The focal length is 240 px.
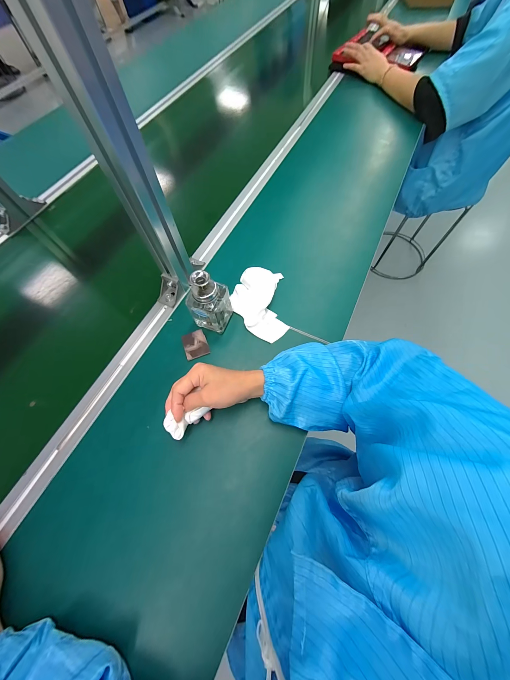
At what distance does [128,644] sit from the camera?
27.4 cm

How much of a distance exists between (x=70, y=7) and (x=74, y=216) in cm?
52.8

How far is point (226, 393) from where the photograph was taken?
0.309 metres

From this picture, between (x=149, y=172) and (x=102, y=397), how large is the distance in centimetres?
32.6

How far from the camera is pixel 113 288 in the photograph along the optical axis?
0.773m

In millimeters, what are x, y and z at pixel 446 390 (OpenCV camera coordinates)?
(176, 46, 220)

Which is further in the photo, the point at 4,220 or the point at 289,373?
the point at 4,220

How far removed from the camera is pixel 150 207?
0.306m

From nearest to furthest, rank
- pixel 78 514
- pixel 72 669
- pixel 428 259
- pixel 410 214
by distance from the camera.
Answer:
pixel 72 669
pixel 78 514
pixel 410 214
pixel 428 259

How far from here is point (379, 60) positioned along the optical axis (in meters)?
0.710

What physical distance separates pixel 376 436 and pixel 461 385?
0.091m

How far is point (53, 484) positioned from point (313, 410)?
0.378 metres

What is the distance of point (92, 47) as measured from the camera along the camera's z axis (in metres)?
0.192

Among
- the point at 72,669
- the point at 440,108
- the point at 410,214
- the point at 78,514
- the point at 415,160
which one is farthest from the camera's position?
the point at 410,214

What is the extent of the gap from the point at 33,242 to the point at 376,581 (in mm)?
812

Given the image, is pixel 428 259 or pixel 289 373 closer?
pixel 289 373

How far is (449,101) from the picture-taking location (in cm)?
61.6

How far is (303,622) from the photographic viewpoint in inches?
6.07

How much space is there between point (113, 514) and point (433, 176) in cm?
122.4

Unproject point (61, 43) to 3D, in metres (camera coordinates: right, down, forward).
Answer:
(-0.144, -0.221, 0.179)

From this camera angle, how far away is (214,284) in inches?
13.84

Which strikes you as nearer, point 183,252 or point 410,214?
point 183,252

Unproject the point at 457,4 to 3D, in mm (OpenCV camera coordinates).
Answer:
(870, -1446, 1033)
